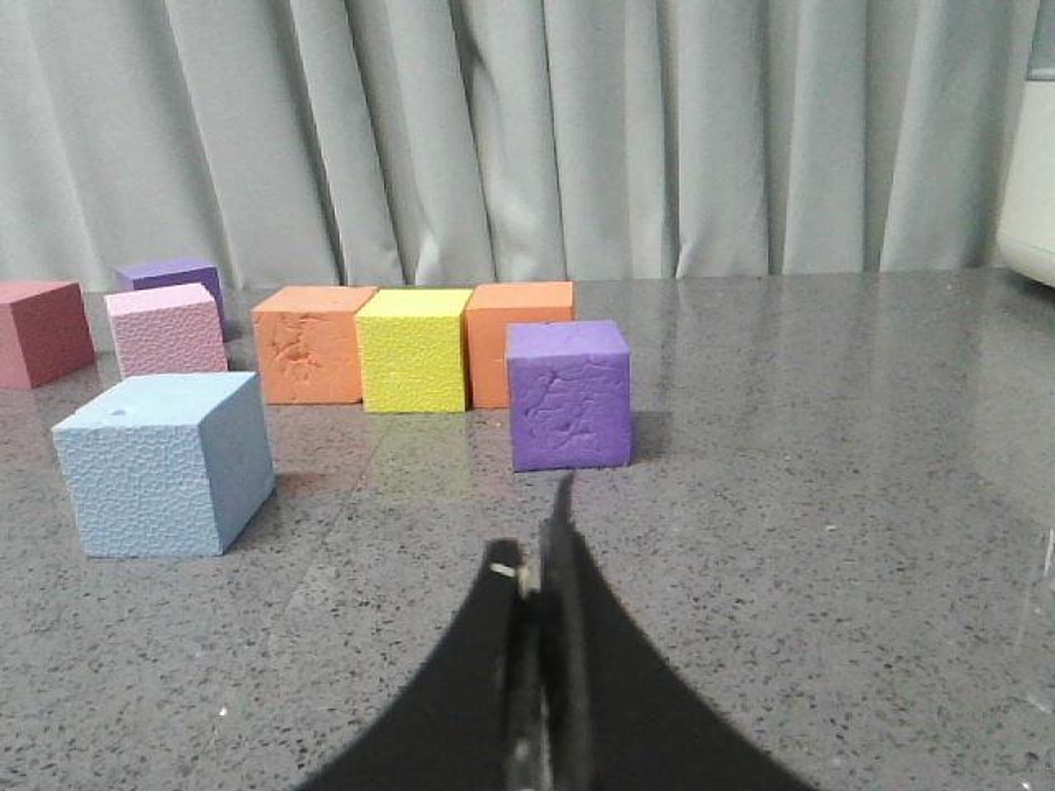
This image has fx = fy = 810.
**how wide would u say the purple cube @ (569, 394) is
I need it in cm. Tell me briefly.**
The real-world width of the purple cube @ (569, 394) is close to 5.7cm.

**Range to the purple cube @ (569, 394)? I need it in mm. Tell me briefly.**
The purple cube @ (569, 394) has a depth from the camera of 382mm.

